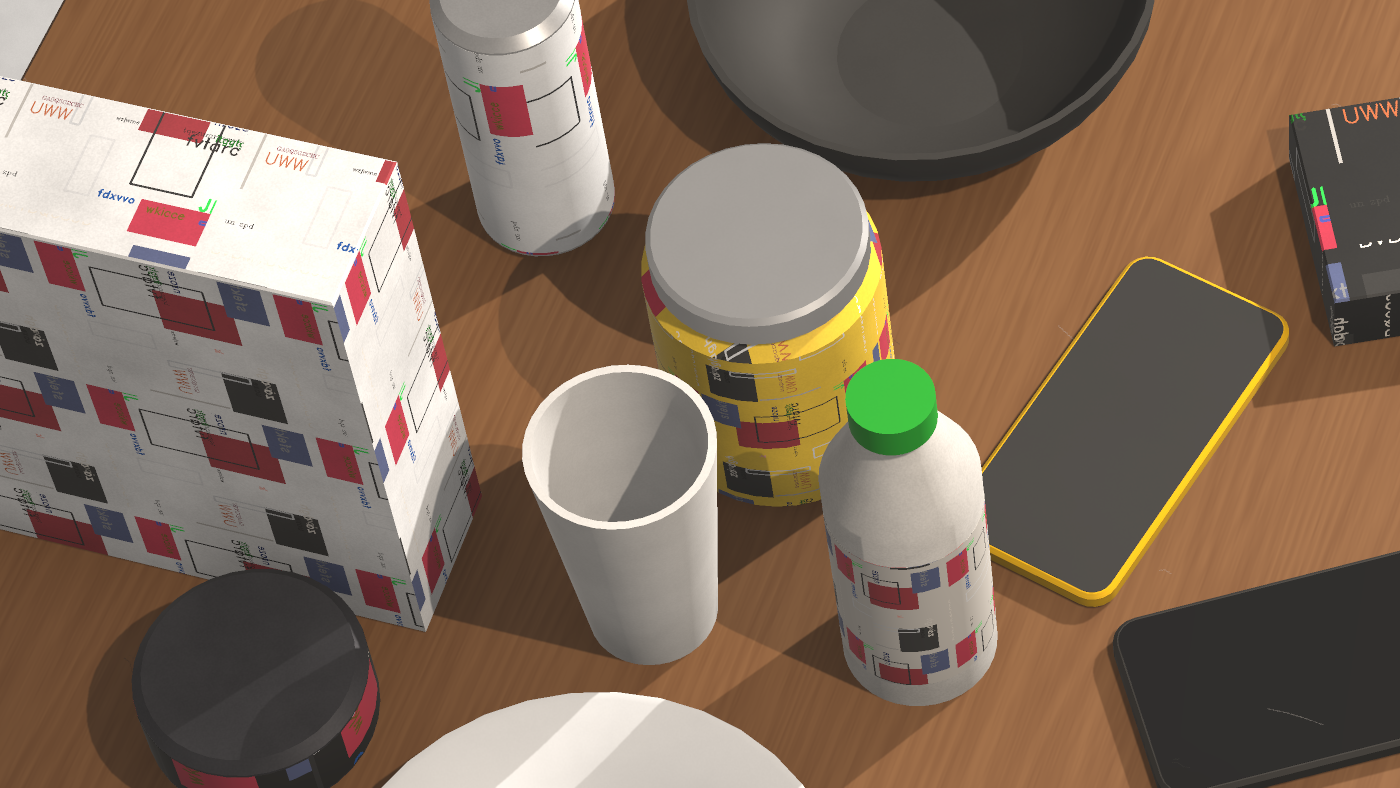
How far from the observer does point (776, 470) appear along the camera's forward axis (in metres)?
1.775

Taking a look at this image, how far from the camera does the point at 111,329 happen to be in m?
1.676

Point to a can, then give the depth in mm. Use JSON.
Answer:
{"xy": [256, 684], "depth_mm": 1741}

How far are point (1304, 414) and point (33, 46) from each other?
3.885ft

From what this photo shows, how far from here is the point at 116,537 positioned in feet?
5.919

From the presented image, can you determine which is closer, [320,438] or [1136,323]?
[320,438]

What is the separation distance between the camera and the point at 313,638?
1.749 meters

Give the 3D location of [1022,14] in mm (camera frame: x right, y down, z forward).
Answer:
(125, -147, 1910)

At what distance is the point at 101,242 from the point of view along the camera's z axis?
5.369 ft

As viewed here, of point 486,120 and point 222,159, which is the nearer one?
point 222,159

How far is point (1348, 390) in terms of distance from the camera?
1805 mm

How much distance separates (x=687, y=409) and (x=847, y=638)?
103mm

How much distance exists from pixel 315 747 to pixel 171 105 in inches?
12.65

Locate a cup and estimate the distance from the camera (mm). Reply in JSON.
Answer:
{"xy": [627, 473], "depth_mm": 1754}

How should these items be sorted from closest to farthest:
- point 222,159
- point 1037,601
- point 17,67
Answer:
point 222,159
point 1037,601
point 17,67

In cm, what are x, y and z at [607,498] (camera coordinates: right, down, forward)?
(-3.3, 3.7, 176.1)

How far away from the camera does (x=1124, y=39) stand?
73.49 inches

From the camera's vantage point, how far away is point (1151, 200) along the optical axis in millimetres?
1861

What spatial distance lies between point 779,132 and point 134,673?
31.3 cm
